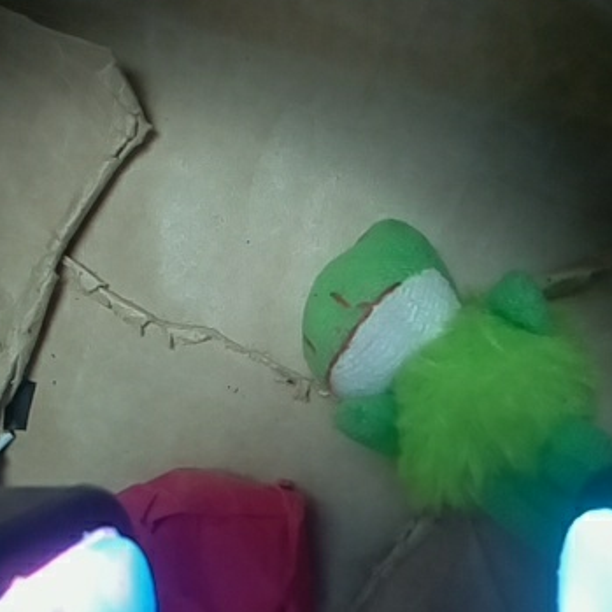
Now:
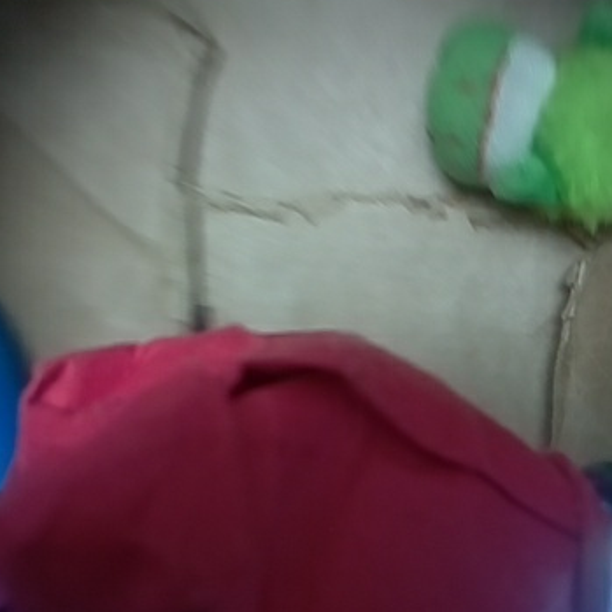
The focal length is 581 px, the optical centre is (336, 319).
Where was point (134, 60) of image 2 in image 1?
[70, 111]
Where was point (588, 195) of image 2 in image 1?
[416, 473]
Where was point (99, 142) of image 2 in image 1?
[4, 177]
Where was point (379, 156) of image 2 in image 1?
[265, 312]
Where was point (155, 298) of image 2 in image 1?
out of view
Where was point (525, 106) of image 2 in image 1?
[387, 352]
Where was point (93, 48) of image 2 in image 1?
[38, 82]
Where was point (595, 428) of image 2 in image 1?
out of view
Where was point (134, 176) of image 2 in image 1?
[21, 224]
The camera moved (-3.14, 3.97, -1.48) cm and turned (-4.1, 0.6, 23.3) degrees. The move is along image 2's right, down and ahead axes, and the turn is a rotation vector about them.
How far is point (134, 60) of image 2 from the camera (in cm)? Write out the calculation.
Match in image 1: (70, 111)
Lens distortion: too large to triangulate
Estimated depth ≈ 15.6 cm
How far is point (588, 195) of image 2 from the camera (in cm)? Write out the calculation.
Match in image 1: (416, 473)
Lens distortion: small
Corrected for the turn = (416, 473) rotated by (4.1, -0.6, -23.3) degrees = (454, 388)
Parallax in y = 388 - 195 = 193 px
Pixels from centre = 388 - 319 = 69 px
Depth = (focal length × move down - pixels from centre × move ahead) / parallax = (581 × 3.97 - 69 × (-1.48)) / 193 = (2306.57 - (-102.12)) / 193 = 2408.69 / 193 = 12.5 cm
